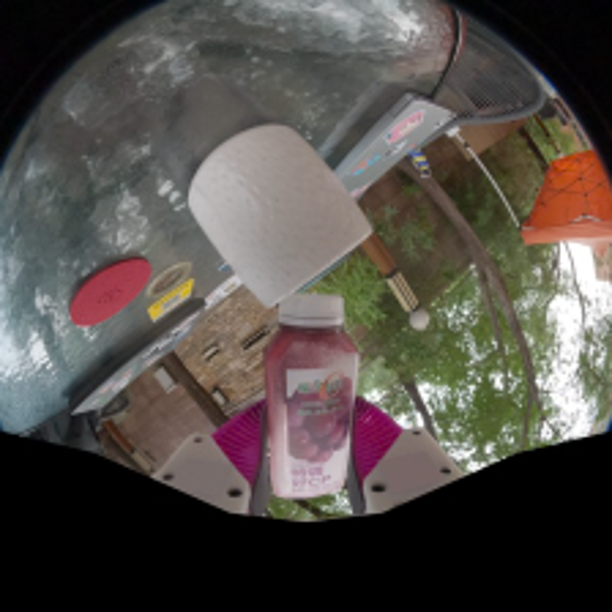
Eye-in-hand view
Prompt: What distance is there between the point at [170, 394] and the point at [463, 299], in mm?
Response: About 4948mm apart.

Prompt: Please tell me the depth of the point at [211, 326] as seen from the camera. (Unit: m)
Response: 3.340m, roughly.

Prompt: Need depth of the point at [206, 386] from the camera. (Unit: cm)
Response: Close to 346.7cm.

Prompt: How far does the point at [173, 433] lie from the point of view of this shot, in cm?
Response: I'd estimate 347.7cm.

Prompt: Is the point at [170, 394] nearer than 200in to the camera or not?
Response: yes

